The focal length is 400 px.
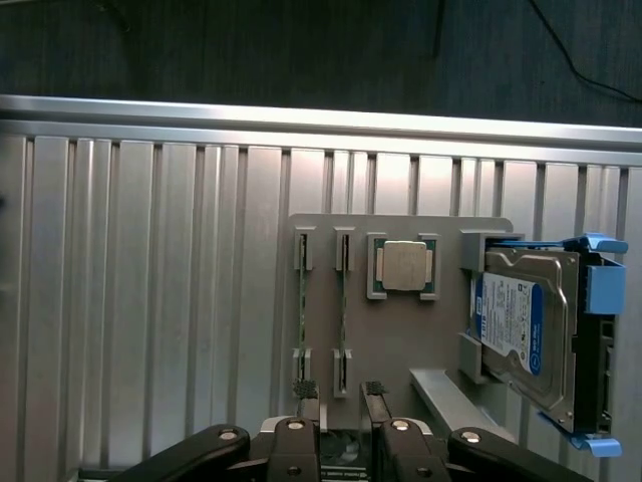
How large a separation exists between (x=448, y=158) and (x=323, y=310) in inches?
7.23

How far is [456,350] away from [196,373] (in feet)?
0.799

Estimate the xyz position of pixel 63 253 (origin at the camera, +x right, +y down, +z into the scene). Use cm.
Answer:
(-24.0, 0.7, 36.6)

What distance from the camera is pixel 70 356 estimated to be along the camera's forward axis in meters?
0.368

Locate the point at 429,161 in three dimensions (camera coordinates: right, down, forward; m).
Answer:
(0.102, -0.079, 0.368)

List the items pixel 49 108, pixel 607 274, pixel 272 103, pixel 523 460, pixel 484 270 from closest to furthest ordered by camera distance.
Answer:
1. pixel 523 460
2. pixel 607 274
3. pixel 484 270
4. pixel 49 108
5. pixel 272 103

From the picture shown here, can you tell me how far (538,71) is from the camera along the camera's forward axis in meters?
1.253

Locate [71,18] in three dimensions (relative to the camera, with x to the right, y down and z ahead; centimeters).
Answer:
(-76.9, -70.2, 120.8)

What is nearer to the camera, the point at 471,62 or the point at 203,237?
the point at 203,237

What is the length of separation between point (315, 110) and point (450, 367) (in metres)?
0.268

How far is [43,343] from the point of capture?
1.204 ft

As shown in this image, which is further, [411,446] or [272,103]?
[272,103]

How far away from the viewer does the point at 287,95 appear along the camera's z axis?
1.218m

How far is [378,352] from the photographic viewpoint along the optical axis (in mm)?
361

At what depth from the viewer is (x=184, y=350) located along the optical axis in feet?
1.207

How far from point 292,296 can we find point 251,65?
3.473 ft

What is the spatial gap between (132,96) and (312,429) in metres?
1.338

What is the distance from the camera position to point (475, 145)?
36.8cm

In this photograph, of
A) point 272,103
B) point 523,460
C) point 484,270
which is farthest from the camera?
point 272,103

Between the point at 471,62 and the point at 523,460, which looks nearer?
the point at 523,460

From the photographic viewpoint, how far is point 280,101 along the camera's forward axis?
121.7 cm

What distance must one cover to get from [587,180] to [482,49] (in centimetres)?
106.9

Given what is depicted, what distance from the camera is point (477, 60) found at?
4.079 feet
